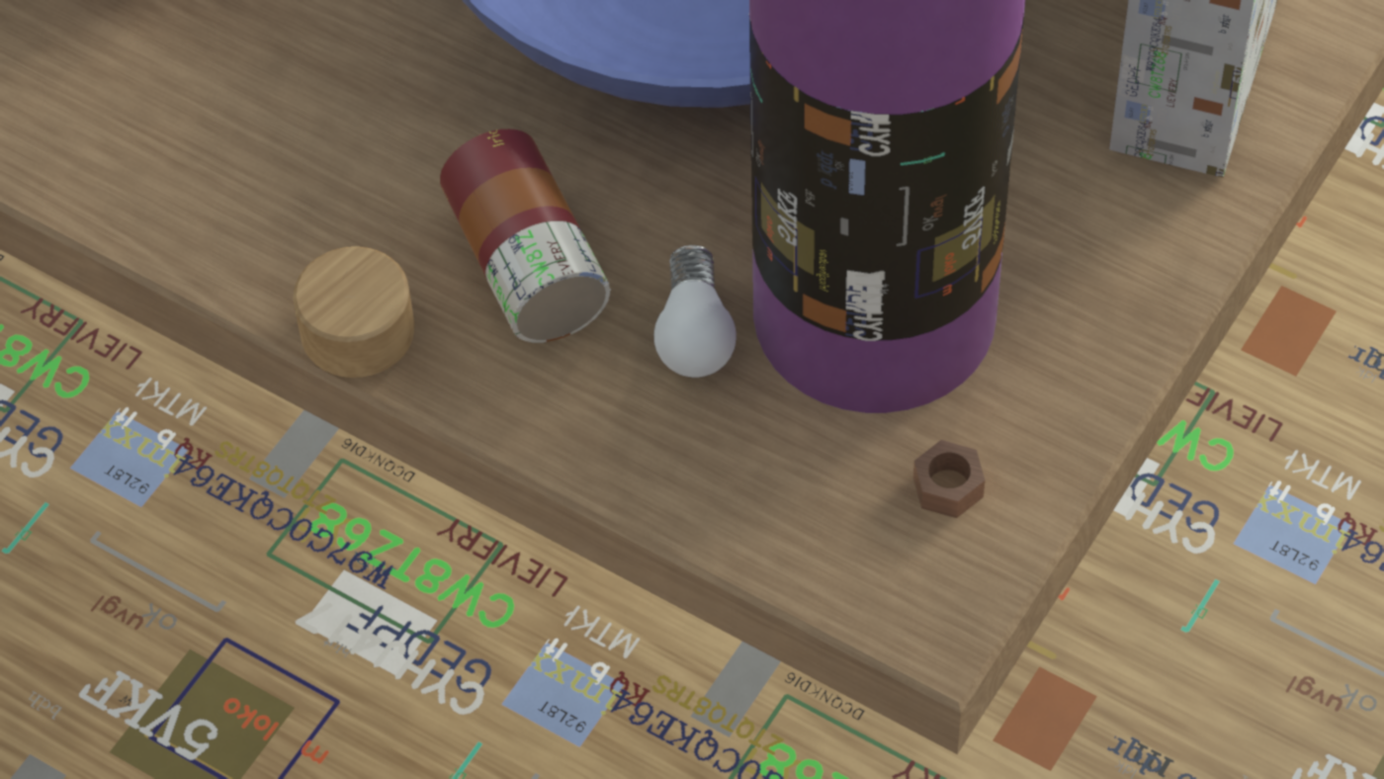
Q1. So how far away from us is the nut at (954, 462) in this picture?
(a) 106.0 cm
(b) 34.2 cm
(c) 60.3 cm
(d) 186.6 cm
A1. (a) 106.0 cm

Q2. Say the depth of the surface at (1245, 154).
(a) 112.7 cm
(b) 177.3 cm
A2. (a) 112.7 cm

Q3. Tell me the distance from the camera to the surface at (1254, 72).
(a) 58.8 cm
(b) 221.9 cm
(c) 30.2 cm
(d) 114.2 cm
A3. (d) 114.2 cm

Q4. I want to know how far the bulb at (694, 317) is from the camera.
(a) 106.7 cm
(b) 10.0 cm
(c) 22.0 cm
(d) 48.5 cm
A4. (a) 106.7 cm

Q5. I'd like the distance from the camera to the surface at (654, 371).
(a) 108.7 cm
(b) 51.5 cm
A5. (a) 108.7 cm

